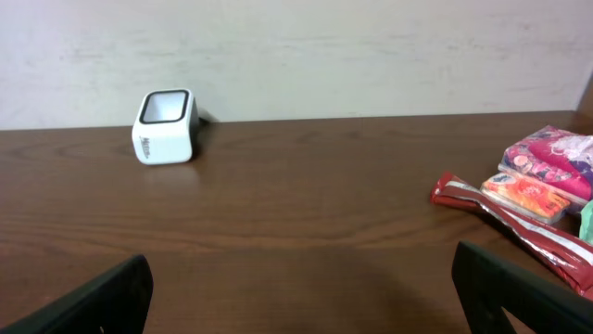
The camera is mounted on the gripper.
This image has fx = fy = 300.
The off-center distance of the long red wrapper at pixel (562, 250) from the gripper centerline is 24.7 cm right.
The white barcode scanner at pixel (165, 125) is positioned to the gripper's left.
Projected onto the approach axis, the distance from the fingertips to the white barcode scanner at pixel (165, 125) comes to 36.9 cm.
In the pointing direction, the distance still to close between the jaws and the long red wrapper at pixel (562, 250) is 14.8 cm.
